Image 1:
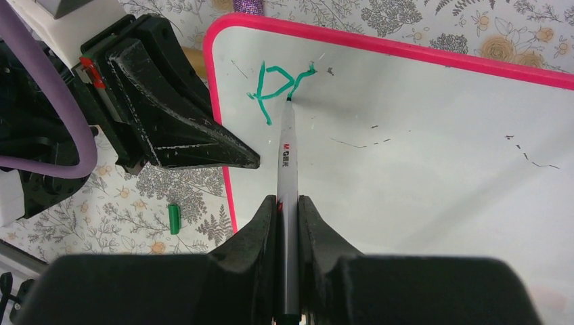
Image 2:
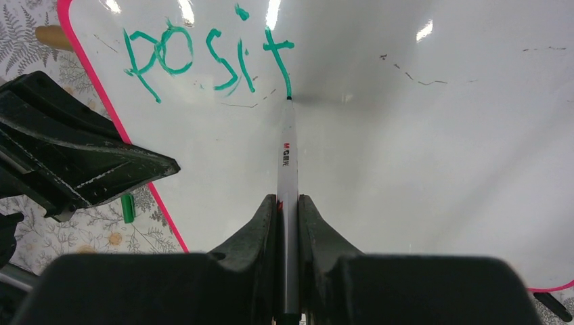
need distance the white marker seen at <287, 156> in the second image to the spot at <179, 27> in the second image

Around 9.3 cm

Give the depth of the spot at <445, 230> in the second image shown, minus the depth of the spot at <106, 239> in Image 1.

-15.4 cm

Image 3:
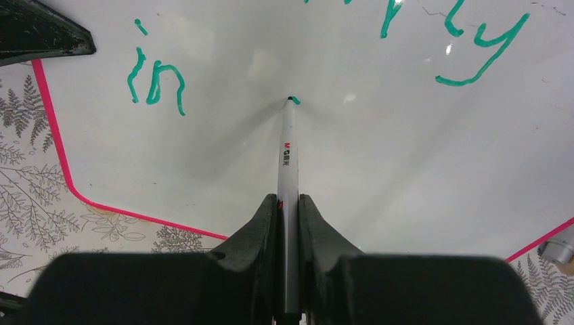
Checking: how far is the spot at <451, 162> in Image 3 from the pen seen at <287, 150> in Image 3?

Around 13.2 cm

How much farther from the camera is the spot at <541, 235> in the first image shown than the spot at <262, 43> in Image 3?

5.9 cm

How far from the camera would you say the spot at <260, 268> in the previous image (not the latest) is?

Around 7.0 cm

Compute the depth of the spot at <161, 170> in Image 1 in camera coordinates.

Around 41.4 cm

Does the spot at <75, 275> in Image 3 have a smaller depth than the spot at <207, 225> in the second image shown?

Yes

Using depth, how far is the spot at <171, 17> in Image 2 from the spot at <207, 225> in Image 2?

Around 19.7 cm

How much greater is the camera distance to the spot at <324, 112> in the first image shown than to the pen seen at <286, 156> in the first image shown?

Around 4.2 cm

